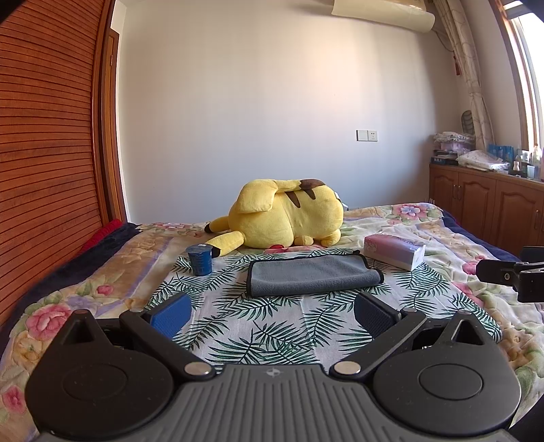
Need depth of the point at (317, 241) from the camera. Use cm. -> around 85.2 centimeters
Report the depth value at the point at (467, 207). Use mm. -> around 1334 millimeters
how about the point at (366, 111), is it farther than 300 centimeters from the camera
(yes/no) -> no
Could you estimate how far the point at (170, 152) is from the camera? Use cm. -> around 168.9 centimeters
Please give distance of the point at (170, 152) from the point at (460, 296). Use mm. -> around 1878 millimeters
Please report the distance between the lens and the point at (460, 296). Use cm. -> around 42.0 centimeters
